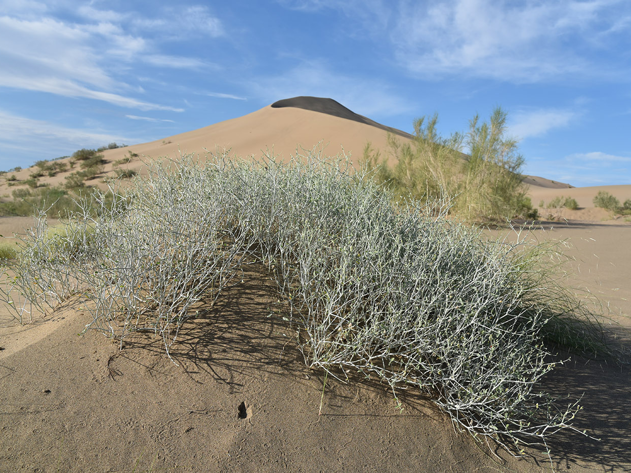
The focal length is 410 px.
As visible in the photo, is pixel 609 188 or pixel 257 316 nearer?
pixel 257 316

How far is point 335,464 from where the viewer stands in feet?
7.47

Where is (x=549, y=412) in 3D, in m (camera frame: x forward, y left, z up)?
(2.75, -1.55, -1.16)

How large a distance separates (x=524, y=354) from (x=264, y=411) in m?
1.71

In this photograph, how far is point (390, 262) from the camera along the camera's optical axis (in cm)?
289

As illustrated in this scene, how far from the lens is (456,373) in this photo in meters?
2.59

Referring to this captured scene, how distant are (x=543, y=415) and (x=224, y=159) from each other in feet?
11.6

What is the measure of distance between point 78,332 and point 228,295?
1.08 m

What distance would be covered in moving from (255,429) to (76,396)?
1.09 meters

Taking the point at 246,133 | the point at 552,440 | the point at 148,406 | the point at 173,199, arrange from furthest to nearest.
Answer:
the point at 246,133 → the point at 173,199 → the point at 552,440 → the point at 148,406

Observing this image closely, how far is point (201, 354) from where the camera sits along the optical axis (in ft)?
9.04

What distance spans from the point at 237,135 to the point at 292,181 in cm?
3378

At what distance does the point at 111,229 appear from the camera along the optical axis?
3.02m

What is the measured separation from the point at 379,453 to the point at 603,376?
2.52 meters

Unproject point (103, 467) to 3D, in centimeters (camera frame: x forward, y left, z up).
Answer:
(209, 108, -117)

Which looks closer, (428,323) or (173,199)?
(428,323)

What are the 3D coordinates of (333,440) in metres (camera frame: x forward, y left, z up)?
(2.40, -0.10, -1.19)

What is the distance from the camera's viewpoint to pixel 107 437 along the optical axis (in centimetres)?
224

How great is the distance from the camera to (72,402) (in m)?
2.42

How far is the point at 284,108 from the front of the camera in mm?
41335

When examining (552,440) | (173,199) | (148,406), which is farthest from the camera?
(173,199)

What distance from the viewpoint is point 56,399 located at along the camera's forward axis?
95.6 inches
